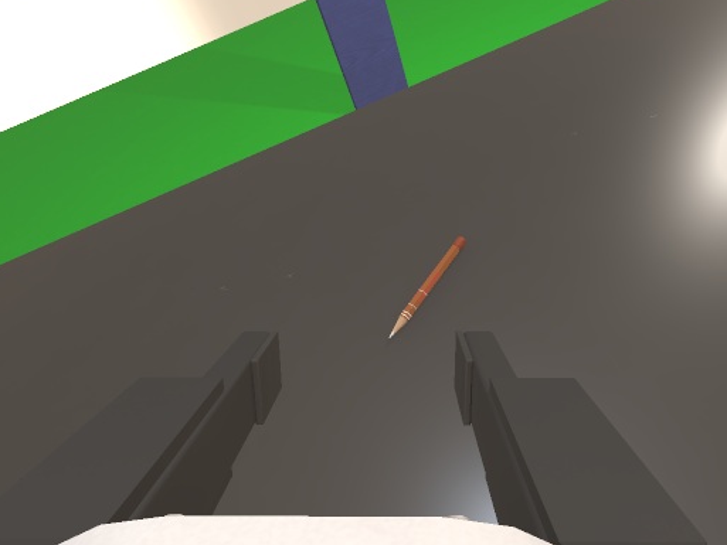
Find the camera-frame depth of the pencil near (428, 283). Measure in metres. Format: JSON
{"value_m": 0.374}
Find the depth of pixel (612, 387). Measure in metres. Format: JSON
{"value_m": 0.282}
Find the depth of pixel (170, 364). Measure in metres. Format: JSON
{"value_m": 0.419}
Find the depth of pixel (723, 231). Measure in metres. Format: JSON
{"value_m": 0.328}
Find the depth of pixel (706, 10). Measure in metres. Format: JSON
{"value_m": 0.521}
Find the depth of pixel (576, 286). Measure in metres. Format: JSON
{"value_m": 0.338}
